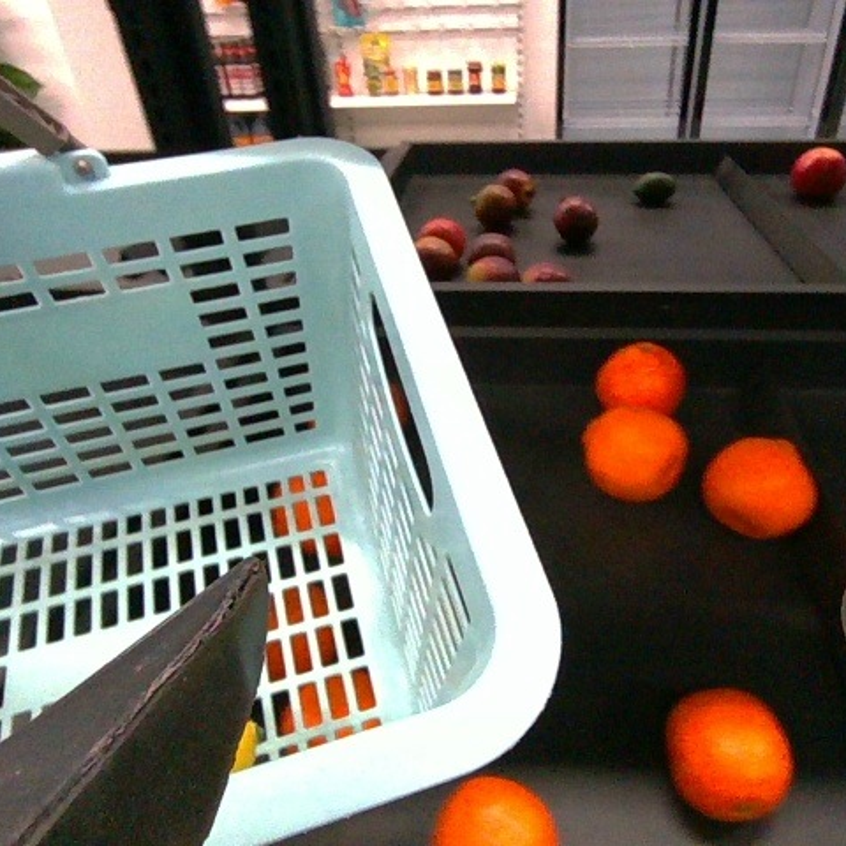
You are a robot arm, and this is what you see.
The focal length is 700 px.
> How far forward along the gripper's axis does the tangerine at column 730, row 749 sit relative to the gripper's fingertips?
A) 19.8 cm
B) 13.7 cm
A) 19.8 cm
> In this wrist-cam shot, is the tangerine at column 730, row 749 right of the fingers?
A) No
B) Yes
B) Yes
